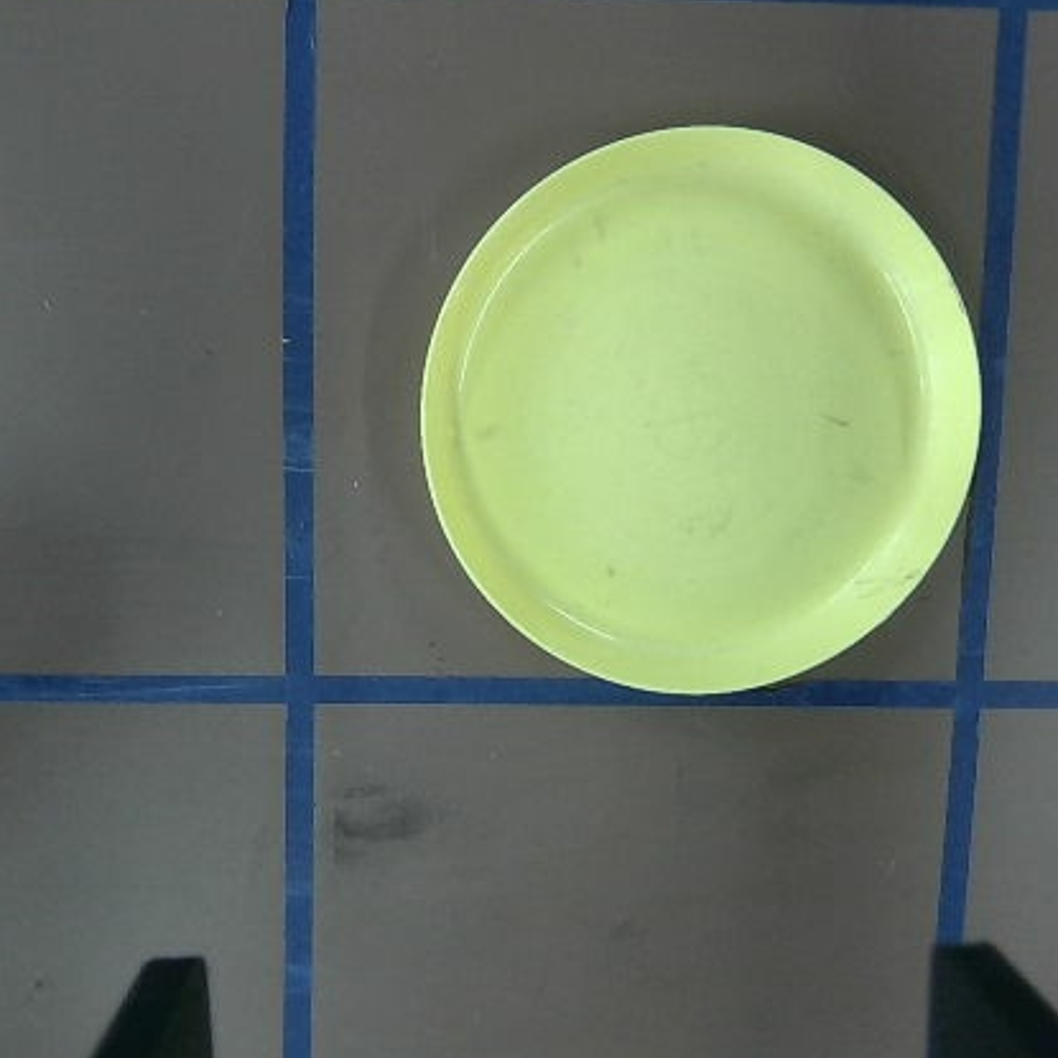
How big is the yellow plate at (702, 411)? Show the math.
Actual span ≈ 18.8 cm
Edge pixels: (701, 126), (701, 694)
Apparent span = 694 - 126 = 568 px
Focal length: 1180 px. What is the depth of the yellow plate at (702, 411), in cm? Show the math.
Distance from the camera = focal length · actual span / apparent span = 1180 · 18.8 / 568 = 39.1 cm
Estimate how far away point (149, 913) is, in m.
0.422
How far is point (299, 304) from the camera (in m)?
0.396
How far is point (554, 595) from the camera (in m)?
0.407
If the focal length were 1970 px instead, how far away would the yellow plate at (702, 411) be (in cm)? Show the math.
Distance from the camera = focal length · actual span / apparent span = 1970 · 18.8 / 568 = 65.2 cm
